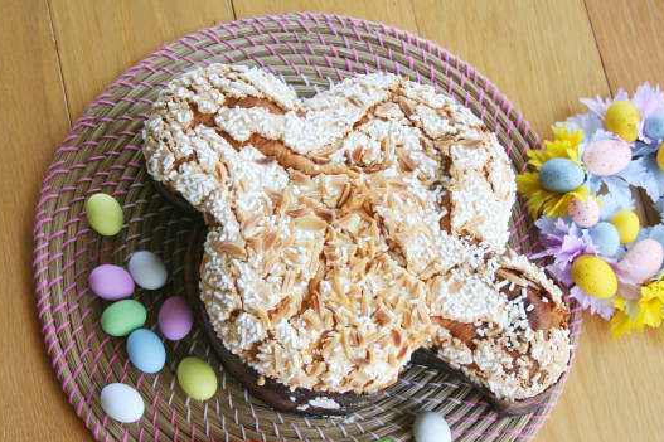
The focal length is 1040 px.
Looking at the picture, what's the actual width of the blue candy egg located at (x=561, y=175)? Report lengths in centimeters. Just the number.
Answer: 2.2
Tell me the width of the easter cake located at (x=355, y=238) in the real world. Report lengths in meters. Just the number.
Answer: 0.202
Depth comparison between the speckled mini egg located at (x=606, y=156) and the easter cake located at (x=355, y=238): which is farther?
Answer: speckled mini egg
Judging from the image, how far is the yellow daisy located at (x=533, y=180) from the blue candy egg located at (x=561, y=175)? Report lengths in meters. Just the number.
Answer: 0.026
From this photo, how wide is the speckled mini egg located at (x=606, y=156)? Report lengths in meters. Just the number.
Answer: 0.024
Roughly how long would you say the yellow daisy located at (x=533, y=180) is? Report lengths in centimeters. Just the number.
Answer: 6.6
